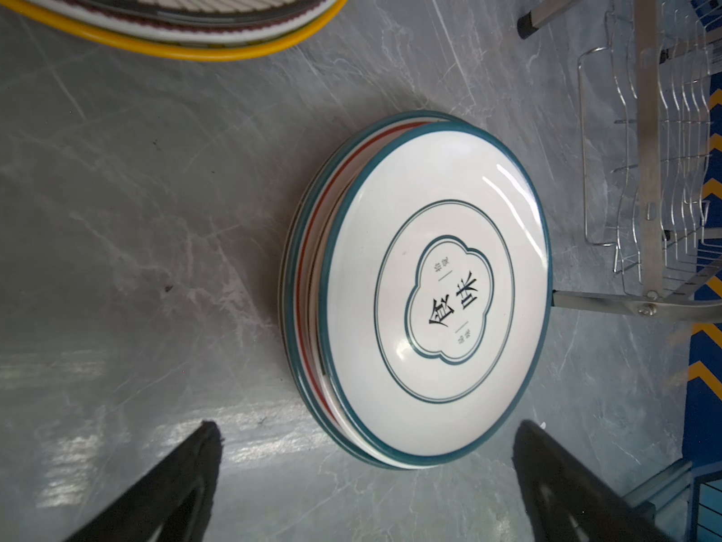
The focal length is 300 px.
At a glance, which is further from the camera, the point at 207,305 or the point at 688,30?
the point at 688,30

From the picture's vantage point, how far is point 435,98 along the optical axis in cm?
21.4

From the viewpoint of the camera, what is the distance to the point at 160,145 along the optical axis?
13.8cm

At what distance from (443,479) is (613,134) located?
405 mm

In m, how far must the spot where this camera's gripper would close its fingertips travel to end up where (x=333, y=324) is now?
0.052

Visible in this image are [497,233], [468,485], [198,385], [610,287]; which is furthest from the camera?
[610,287]

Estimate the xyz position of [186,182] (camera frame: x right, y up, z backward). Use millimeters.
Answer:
(-81, 38, -143)

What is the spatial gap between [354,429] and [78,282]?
130mm

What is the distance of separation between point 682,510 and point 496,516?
0.566 meters

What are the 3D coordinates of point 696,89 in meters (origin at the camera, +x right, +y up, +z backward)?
(0.573, 0.289, -0.493)

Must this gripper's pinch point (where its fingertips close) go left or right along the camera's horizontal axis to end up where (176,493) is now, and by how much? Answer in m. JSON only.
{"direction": "left", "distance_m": 0.047}

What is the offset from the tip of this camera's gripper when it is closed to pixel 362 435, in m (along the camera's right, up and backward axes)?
(-0.002, -0.025, -0.051)

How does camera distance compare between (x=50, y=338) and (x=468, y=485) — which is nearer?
(x=50, y=338)

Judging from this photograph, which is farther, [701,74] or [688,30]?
[701,74]

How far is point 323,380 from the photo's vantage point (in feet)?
0.456

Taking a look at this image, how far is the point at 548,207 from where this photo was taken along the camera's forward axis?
0.290 m

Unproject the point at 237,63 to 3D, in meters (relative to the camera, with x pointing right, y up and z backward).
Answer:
(-0.061, 0.096, -0.151)

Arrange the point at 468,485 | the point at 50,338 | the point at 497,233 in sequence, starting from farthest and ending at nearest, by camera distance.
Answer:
the point at 468,485, the point at 497,233, the point at 50,338

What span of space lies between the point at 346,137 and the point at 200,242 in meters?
0.099

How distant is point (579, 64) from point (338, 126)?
297 millimetres

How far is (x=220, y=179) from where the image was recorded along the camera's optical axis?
0.150 meters

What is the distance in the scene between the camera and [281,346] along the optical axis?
169mm

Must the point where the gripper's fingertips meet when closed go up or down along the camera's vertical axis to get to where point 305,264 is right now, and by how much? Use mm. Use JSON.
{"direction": "up", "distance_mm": 52}

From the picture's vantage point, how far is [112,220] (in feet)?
0.429

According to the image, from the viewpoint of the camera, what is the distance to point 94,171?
0.127 meters

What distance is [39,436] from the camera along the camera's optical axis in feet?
0.405

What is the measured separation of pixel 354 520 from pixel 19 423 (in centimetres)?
17.5
